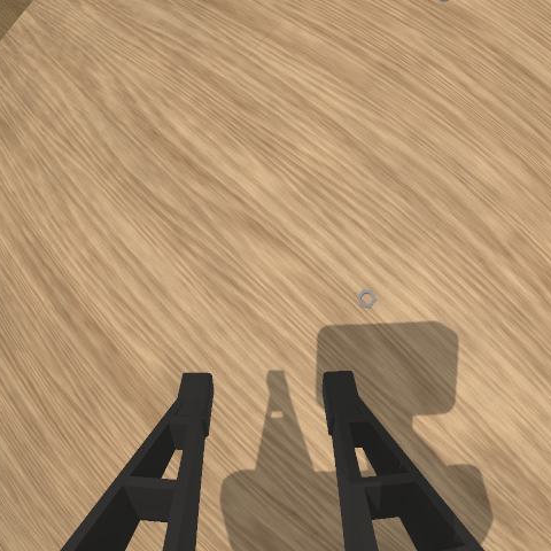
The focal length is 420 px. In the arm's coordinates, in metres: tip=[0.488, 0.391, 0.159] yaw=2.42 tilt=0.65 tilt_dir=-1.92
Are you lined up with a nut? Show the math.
Nut: at (362, 293)
Going straight down, the gripper lands at: (321, 348)
Offset right in the image ≈ 0.024 m
Offset up in the image ≈ 0.032 m
Image right, in the arm's axes = (cos(yaw), sin(yaw)) = (cos(2.42), sin(2.42)) = (-0.751, 0.661)
Image up, in the arm's axes = (-sin(yaw), cos(yaw)) = (-0.661, -0.751)
Move = offset right * image right + offset up * image up = 0.024 * (-0.751, 0.661) + 0.032 * (-0.661, -0.751) = (-0.039, -0.008) m
New position = tip + move = (0.488, 0.391) + (-0.039, -0.008) = (0.449, 0.383) m
Distance to move = sqrt((-0.039)^2 + (-0.008)^2) = 0.040 m
Lined up (within 0.02 m)? 0.040 >= 0.02, so no
